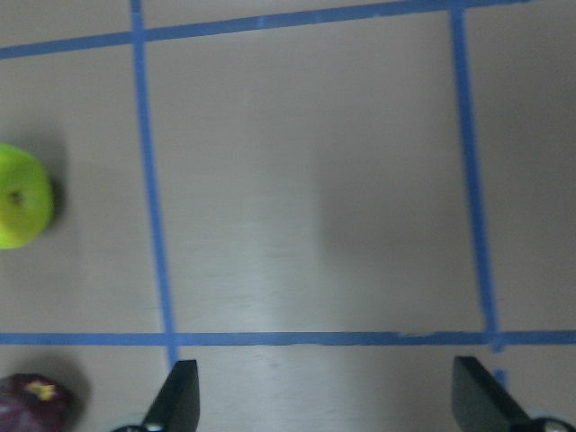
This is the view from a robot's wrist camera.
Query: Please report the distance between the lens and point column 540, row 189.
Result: About 28.6 centimetres
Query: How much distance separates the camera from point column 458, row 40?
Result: About 29.3 centimetres
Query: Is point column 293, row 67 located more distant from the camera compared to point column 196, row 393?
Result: Yep
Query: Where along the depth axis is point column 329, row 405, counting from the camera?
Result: About 31.3 centimetres
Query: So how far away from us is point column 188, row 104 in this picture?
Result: About 32.4 centimetres
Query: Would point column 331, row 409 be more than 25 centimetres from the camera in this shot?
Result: Yep
